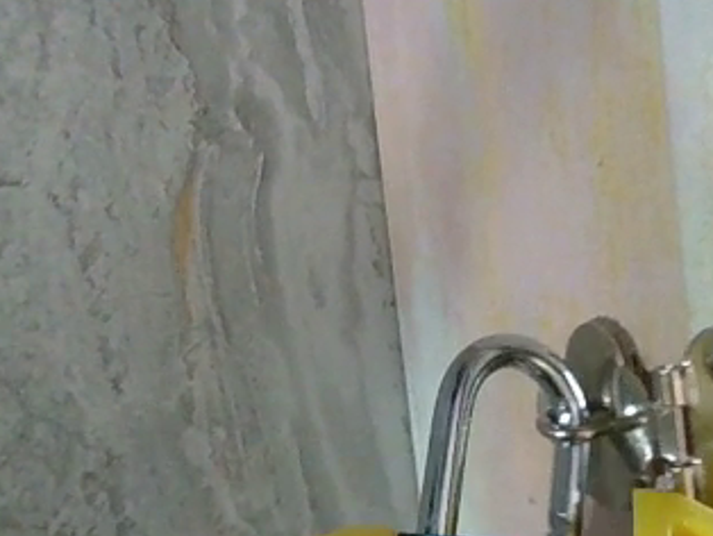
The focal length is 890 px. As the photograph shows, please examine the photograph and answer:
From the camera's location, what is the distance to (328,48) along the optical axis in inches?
6.04

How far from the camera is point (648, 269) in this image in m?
0.100

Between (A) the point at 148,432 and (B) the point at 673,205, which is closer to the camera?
(B) the point at 673,205

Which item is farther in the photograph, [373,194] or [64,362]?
[373,194]

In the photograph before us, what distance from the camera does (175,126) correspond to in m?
0.141

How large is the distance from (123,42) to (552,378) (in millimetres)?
82

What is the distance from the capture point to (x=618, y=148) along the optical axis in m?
0.104

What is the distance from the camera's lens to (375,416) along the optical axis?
15.6 centimetres

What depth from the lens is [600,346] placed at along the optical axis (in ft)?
0.337

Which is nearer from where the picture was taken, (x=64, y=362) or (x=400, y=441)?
(x=64, y=362)

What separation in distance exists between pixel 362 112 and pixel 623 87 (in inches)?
2.42

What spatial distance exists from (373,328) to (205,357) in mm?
30

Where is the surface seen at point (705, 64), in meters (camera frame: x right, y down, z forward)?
(0.037, -0.022, 0.091)

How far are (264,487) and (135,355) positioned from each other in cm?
3.0

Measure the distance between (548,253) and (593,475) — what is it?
0.098ft

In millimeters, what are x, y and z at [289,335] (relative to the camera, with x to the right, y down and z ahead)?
(-11, 11, 149)

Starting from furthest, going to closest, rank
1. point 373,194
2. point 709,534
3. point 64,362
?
point 373,194 → point 64,362 → point 709,534

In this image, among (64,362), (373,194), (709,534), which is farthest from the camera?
(373,194)

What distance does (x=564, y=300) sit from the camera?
0.114m

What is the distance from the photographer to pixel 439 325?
146 mm

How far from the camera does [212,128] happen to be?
14.4 centimetres

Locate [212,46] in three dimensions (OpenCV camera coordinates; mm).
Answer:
(-23, -35, 144)

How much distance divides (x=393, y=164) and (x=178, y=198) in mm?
37
